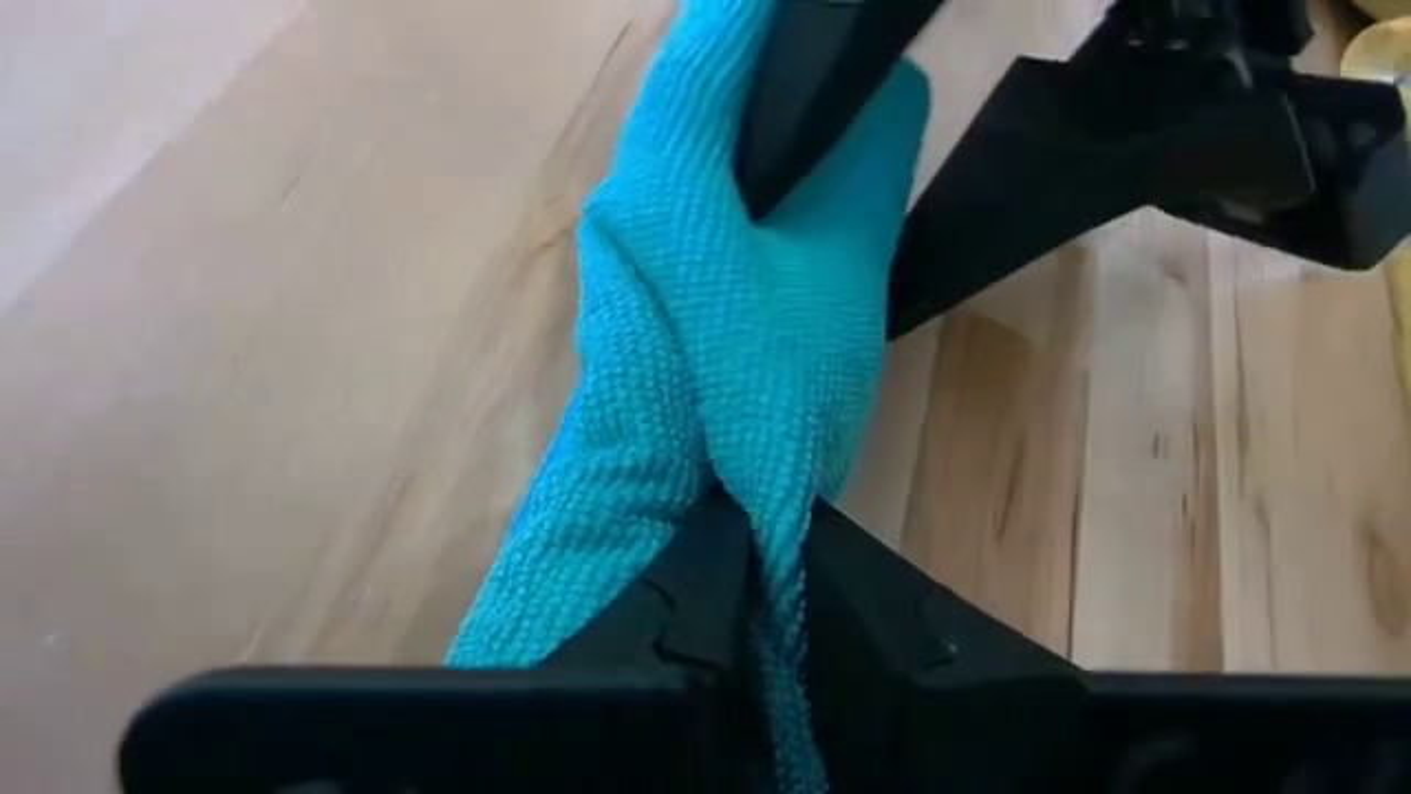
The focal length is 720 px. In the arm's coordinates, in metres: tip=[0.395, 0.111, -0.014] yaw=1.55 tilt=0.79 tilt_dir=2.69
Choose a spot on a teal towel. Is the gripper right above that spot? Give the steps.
Teal towel: at (728, 376)
Where the gripper would land: (752, 537)
Gap right in the picture ≈ -0.010 m
Gap up in the picture ≈ 0.022 m
Picture right, in the arm's axes = (cos(yaw), sin(yaw)) = (cos(1.55), sin(1.55)) = (0.021, 1.000)
Picture up, in the arm's axes = (-sin(yaw), cos(yaw)) = (-1.000, 0.021)
Move = gap right × picture right + gap up × picture up = -0.010 × (0.021, 1.000) + 0.022 × (-1.000, 0.021) = (-0.022, -0.010) m
Goal = tip + move = (0.395, 0.111) + (-0.022, -0.010) = (0.373, 0.101) m
Distance to move = √((-0.022)² + (-0.010)²) = 0.024 m
Lined up (within 0.02 m)? 0.024 ≥ 0.02, so no
